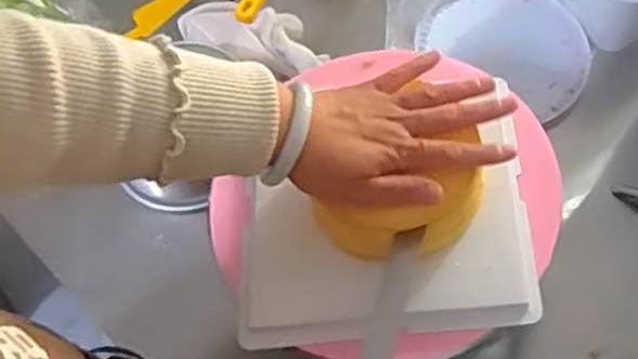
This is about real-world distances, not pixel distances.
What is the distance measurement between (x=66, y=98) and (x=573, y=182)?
491mm

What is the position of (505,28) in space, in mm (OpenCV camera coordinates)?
(218, -177, 813)

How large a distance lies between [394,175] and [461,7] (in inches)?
15.38

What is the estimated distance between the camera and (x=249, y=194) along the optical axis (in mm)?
621

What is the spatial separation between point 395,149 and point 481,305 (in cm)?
13.9

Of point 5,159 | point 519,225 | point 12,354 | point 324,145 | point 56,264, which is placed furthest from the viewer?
point 56,264

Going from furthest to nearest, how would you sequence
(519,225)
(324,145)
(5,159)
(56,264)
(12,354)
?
1. (56,264)
2. (519,225)
3. (324,145)
4. (5,159)
5. (12,354)

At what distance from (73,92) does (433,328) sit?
29.6 cm

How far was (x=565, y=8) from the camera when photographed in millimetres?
805

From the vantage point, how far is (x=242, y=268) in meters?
0.594

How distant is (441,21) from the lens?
823 mm

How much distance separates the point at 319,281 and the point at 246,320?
0.200 feet

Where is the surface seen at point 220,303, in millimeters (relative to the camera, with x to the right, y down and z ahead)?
(-91, 121, 745)

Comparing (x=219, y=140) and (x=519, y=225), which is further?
(x=519, y=225)

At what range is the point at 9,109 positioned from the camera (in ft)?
1.361

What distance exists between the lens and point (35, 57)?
16.45 inches

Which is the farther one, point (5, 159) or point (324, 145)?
point (324, 145)

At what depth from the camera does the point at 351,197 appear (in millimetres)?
512

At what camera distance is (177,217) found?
0.764 meters

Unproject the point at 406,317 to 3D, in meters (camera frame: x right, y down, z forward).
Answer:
(0.068, 0.104, 0.543)

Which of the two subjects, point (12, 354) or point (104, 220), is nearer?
point (12, 354)

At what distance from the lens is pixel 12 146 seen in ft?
1.402
